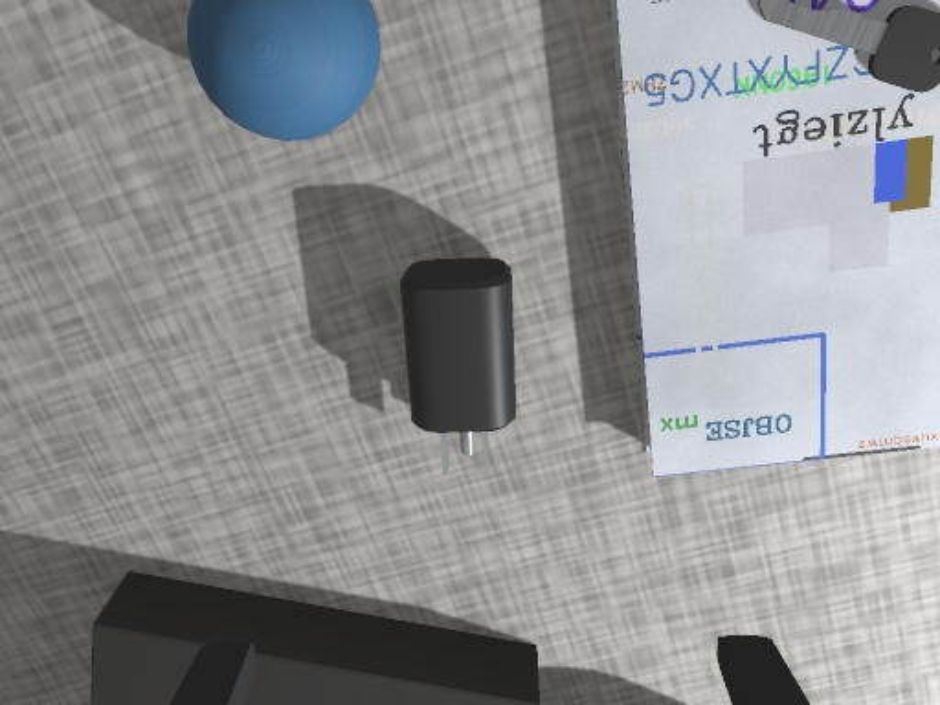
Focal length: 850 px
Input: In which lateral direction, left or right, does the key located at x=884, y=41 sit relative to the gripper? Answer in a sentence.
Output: Relative to my fingers, the key located at x=884, y=41 is on my right.
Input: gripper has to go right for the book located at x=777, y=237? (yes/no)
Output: Yes
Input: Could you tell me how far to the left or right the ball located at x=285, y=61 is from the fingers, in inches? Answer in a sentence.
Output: Measured sideways from the fingers, the position of the ball located at x=285, y=61 is 1.7 in to the left.
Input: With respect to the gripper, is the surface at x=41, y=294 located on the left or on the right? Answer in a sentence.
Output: To grasp the surface at x=41, y=294, the jaws have to slide left.
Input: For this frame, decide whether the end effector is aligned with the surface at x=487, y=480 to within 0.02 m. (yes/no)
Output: No
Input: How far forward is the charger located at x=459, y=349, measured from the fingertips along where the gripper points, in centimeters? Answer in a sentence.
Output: Projected onto the approach axis, the distance from the fingertips to the charger located at x=459, y=349 comes to 12.1 cm.
